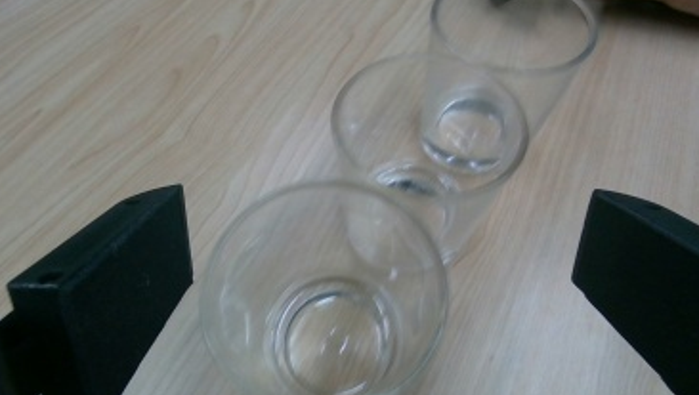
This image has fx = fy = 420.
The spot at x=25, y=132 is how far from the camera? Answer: 267 millimetres.
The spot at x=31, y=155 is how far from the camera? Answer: 257 millimetres.
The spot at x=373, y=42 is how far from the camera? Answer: 308 millimetres.
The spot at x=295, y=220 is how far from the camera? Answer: 218 millimetres.
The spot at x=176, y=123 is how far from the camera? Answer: 270 millimetres.
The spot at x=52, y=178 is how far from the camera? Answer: 248 millimetres.
